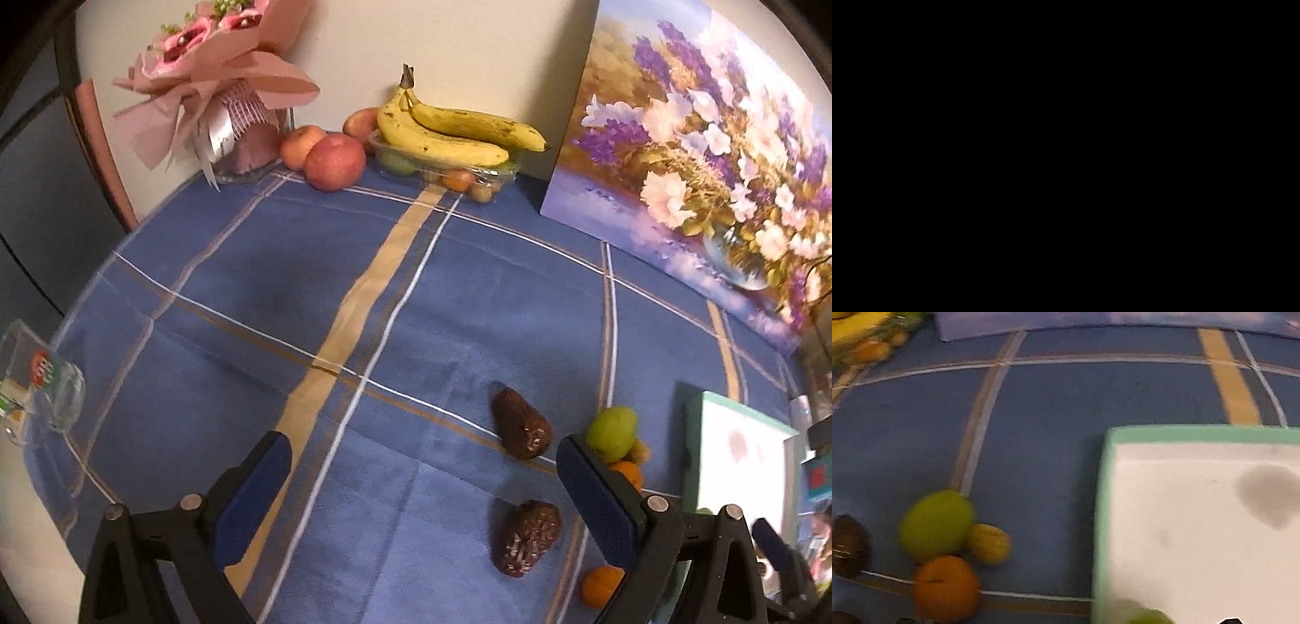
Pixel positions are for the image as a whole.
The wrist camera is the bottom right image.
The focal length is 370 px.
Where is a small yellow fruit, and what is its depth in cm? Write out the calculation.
Location: (989, 544)
Edge pixels: (968, 538), (1010, 552)
Span in pixels = sqrt((1010 - 968)**2 + (552 - 538)**2) = 44 px
True span ~ 2.6 cm
Distance from the camera = focal length * true span / span in pixels = 370 * 2.6 / 44 = 21.9 cm
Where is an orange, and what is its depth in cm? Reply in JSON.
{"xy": [947, 590], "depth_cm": 18.7}
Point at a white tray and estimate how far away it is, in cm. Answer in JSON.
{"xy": [1279, 435], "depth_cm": 21.3}
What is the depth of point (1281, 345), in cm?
31.0
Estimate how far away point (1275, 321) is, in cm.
30.8
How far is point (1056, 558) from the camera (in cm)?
21.8
